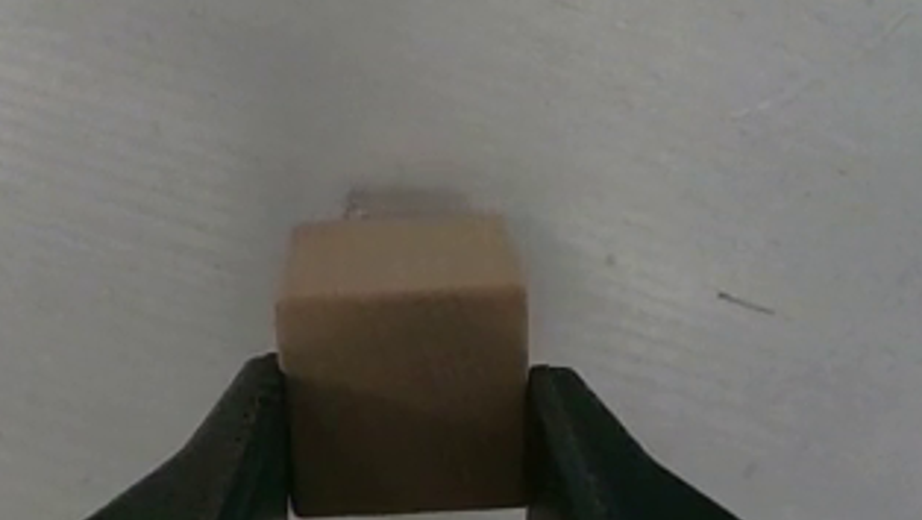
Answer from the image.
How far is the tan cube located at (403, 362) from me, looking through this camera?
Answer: Approximately 5.7 inches.
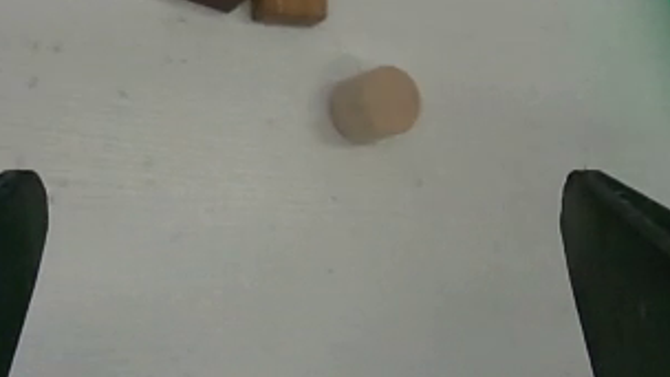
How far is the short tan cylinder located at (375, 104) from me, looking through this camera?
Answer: Approximately 14.1 inches.
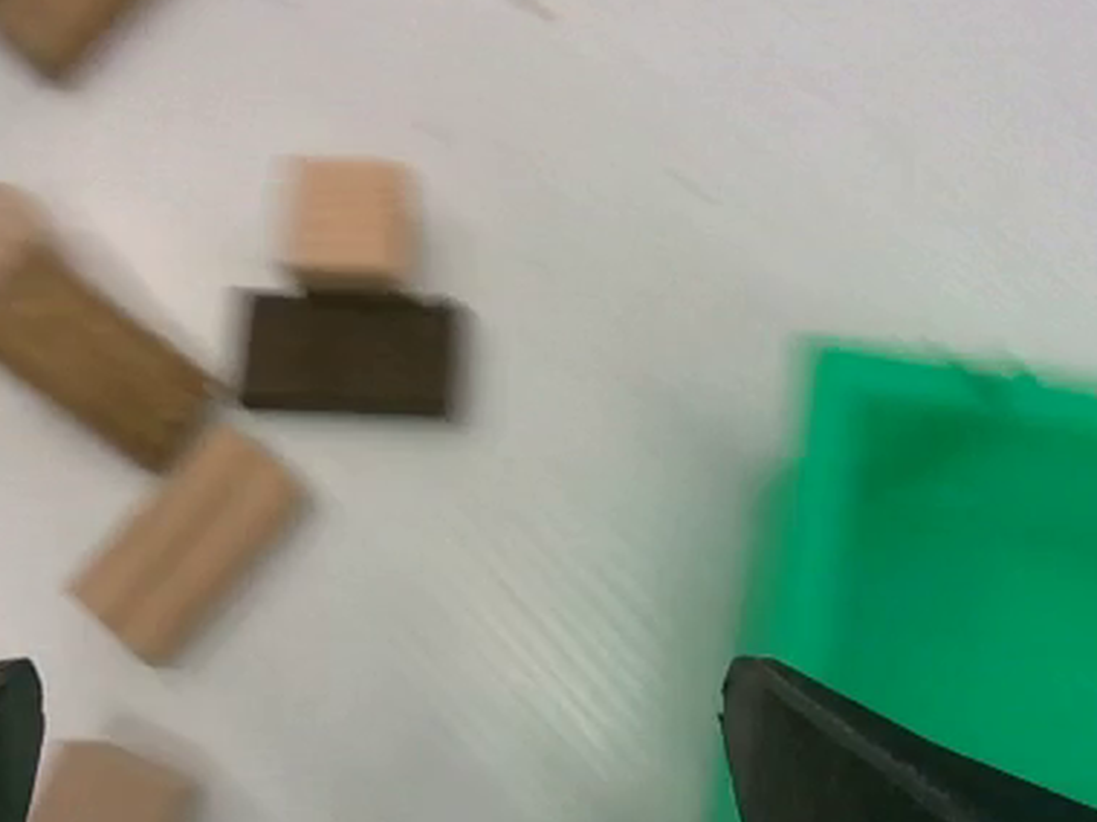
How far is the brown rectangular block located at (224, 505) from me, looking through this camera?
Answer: Approximately 11.3 inches.
